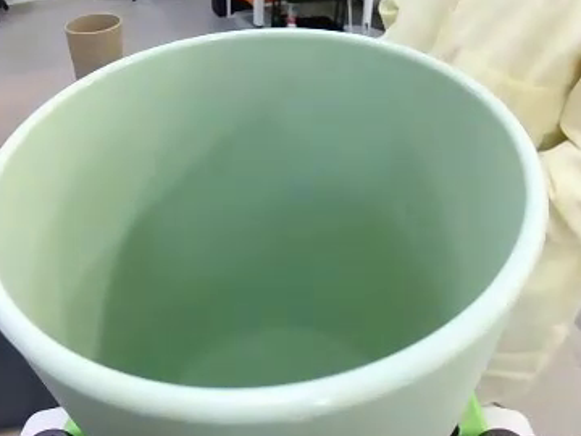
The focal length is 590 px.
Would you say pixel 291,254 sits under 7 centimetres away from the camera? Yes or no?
No
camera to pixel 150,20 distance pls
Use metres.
Roughly 3.500 metres
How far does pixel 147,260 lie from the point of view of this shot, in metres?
Roughly 0.144 metres
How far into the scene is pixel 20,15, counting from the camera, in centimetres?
Roughly 358.5 centimetres
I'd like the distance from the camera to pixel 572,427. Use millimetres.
Roughly 1482 millimetres
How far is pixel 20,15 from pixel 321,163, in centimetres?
Roughly 415.5 centimetres
